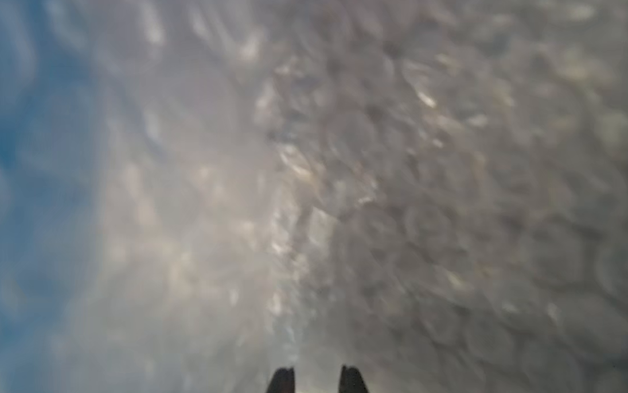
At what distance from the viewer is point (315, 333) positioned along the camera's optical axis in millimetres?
119

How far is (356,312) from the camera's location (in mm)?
105

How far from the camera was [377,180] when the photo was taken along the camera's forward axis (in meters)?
0.085

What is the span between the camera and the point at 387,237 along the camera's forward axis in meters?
0.089

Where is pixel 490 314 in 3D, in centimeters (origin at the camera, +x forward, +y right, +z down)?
(7.9, 3.5, 2.2)

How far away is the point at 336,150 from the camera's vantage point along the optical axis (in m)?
0.088

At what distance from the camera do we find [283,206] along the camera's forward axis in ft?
0.350

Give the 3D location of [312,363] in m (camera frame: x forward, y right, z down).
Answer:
(0.124, 0.000, 0.048)

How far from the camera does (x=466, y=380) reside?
0.088m

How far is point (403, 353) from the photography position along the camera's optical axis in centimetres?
9.9

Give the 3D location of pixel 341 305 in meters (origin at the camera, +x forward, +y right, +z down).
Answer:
(0.108, 0.008, 0.027)

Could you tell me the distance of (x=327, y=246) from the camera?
10.3 centimetres
